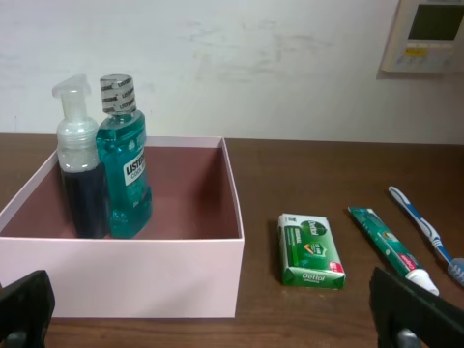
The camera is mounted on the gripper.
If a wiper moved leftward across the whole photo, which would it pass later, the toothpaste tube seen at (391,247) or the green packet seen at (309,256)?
The green packet
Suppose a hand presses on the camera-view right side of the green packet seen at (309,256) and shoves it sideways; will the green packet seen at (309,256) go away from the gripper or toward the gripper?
Toward the gripper
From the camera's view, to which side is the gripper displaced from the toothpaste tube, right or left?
Left
